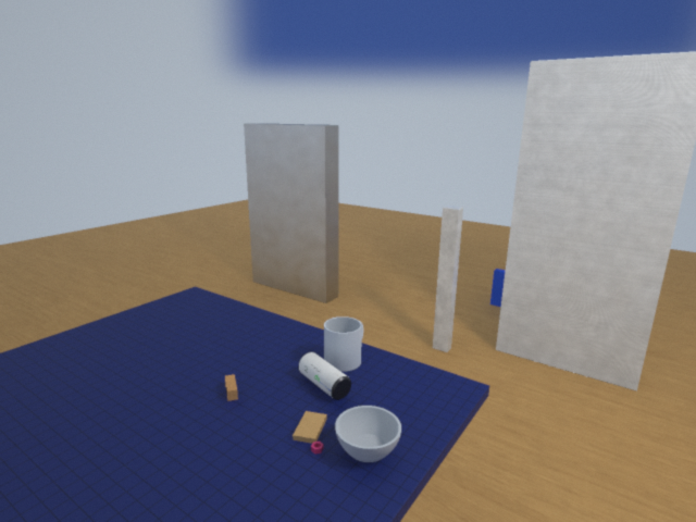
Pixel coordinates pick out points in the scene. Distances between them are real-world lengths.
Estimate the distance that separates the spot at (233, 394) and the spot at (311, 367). 17.2 cm
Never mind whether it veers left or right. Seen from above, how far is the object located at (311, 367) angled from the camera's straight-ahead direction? 38°
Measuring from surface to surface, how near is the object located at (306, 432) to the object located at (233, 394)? 15.6 cm
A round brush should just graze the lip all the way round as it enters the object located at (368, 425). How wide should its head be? 10.7 cm
